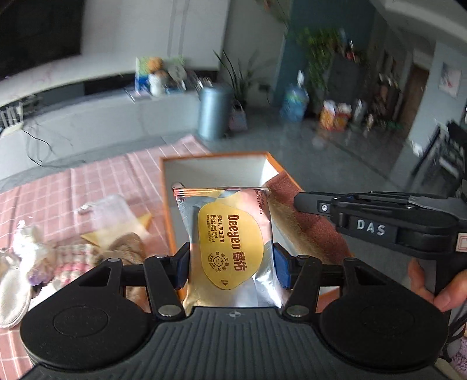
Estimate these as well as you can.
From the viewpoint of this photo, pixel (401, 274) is three feet away.
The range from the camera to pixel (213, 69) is six feet.
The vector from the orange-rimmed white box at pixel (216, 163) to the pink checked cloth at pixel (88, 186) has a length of one foot.
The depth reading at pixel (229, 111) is five feet.
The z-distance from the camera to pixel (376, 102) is twelve feet.
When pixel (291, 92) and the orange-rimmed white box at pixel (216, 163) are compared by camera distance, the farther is pixel (291, 92).
